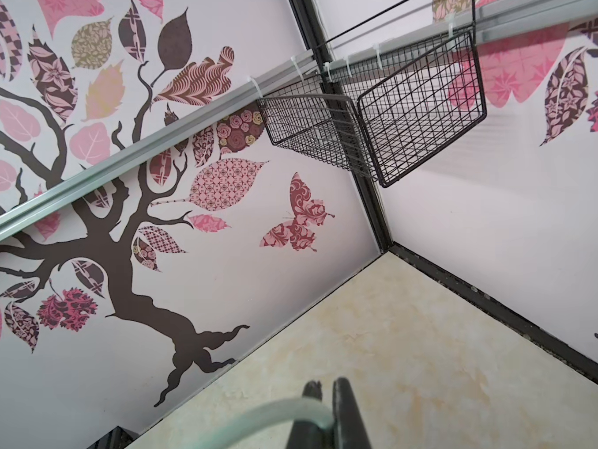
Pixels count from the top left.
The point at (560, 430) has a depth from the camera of 13 in.
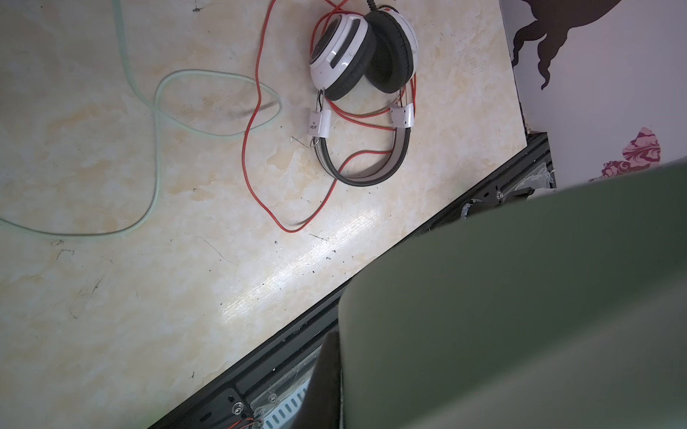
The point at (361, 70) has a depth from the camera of 12 in.
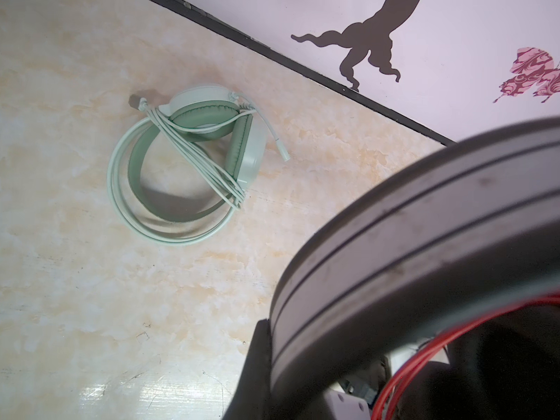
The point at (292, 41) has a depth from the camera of 18 in.
